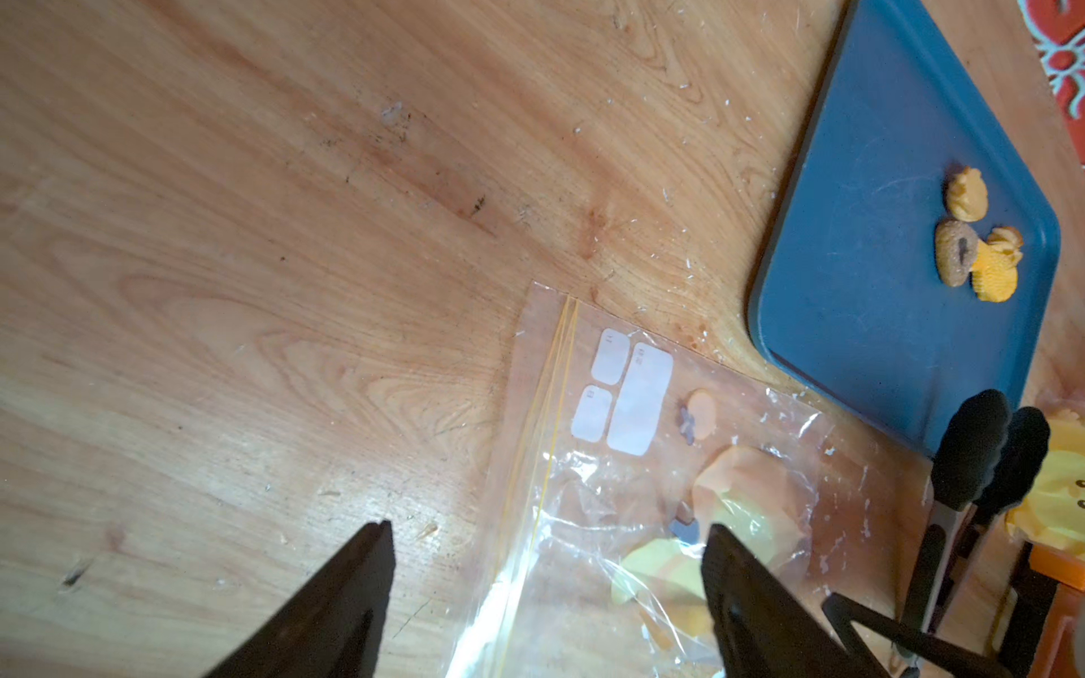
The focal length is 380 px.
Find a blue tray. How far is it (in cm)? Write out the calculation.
Pixel: (851, 306)
Endpoints: (860, 417), (975, 86)
Span in pixels = √((975 - 860)² + (417 - 86)²) = 350 px
Real span ≈ 27.1 cm
Depth = focal length · real span / span in pixels = 380 · 27.1 / 350 = 29.4 cm
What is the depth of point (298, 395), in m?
0.15
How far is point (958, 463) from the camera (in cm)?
30.3
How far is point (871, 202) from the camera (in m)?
0.28
